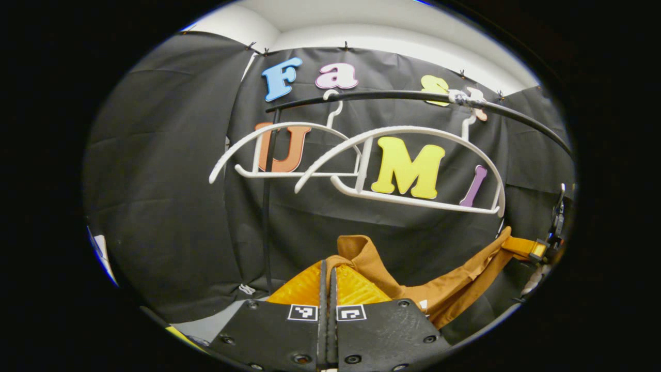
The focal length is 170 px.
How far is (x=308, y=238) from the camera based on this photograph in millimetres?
804

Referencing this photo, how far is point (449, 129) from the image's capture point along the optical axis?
25.06 inches

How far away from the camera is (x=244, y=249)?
2.922 feet

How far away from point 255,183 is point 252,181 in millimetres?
22

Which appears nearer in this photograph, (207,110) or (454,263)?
(207,110)

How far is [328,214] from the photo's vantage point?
2.517ft

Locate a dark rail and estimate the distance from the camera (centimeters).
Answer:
(413,95), 18.8 centimeters

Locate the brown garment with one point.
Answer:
(438, 289)

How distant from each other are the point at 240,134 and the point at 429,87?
1.072 metres

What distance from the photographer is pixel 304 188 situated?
0.769 metres

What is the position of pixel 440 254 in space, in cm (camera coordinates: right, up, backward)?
(59.1, -41.4, -72.0)

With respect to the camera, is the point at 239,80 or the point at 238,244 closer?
the point at 239,80

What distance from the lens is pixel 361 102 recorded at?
695 millimetres

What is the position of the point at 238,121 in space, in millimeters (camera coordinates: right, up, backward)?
(-525, 421, -737)

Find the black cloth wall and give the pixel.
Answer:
[170, 180]

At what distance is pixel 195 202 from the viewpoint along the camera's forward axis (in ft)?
1.996

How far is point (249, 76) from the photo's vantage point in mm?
665

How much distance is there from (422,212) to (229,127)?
111.3cm

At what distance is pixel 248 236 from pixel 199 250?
0.346 meters
